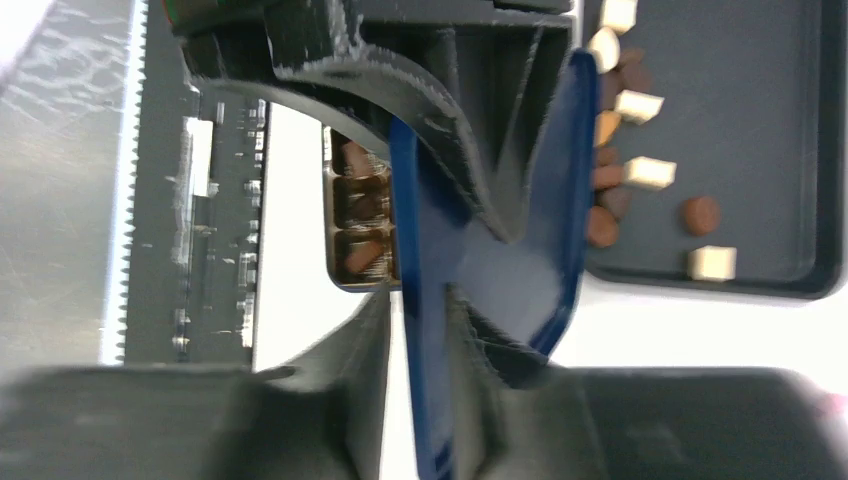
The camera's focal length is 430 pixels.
Prompt: The chocolate located at [702, 212]: how wide? (Unit: centimeters) Digits only.
Response: 3.1

Prompt: Length of the straight line joining the black tray located at [746, 57] and the chocolate located at [702, 212]? (Unit: centimeters) Digits only.
Response: 16.1

Prompt: What's the depth to the black tray located at [746, 57]? (Unit: centimeters) Digits only.
Response: 40.3

